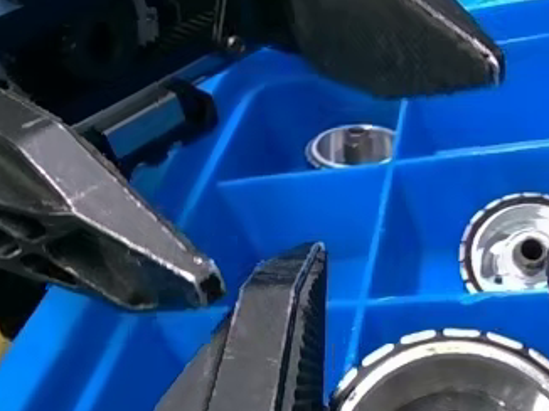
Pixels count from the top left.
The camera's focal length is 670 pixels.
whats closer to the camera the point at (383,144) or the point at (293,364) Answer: the point at (293,364)
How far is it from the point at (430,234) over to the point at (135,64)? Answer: 0.092 metres
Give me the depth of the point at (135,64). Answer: 0.144 metres
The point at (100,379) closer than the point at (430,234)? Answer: yes
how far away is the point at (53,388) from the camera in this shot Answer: 0.136 metres
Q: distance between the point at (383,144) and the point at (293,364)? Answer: 0.144 metres
